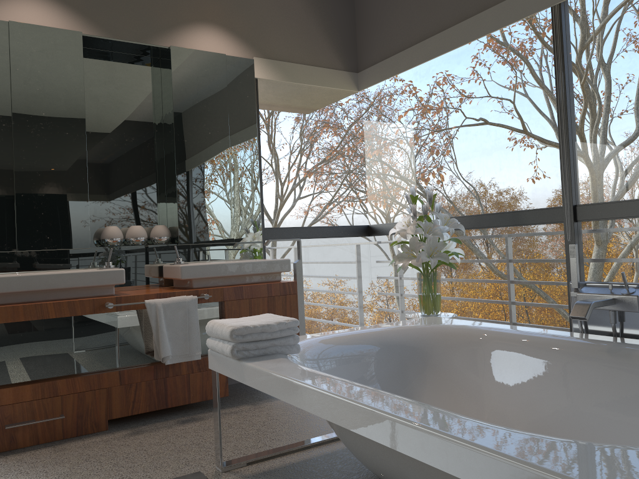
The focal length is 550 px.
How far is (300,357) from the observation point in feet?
7.68

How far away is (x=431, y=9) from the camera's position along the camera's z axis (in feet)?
12.5

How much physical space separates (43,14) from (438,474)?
3.31 metres

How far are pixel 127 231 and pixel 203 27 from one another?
4.96 ft

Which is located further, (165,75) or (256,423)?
(165,75)

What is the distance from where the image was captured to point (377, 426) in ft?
4.59

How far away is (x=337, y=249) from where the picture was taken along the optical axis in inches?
277

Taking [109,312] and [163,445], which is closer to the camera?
[163,445]

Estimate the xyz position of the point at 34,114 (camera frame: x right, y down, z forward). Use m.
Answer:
(-1.66, -0.70, 3.23)

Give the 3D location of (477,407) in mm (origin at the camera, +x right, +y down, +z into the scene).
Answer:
(695, 767, 2442)

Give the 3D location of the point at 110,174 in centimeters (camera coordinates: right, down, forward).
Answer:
(-138, -39, 367)

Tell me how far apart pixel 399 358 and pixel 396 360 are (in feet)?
0.05

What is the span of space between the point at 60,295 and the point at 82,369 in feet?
1.35

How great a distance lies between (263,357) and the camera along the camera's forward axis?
84.5 inches

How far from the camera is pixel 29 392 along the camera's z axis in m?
2.76

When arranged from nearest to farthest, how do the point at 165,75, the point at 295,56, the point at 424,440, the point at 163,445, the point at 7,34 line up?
the point at 424,440 < the point at 163,445 < the point at 7,34 < the point at 165,75 < the point at 295,56

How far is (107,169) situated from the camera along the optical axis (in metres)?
3.66

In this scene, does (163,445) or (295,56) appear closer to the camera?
(163,445)

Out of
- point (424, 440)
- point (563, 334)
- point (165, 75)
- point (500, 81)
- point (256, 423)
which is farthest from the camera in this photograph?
point (500, 81)

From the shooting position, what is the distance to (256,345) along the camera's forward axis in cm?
216

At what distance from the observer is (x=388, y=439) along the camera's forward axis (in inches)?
53.7

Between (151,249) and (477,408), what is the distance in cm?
222

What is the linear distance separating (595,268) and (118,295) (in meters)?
13.8
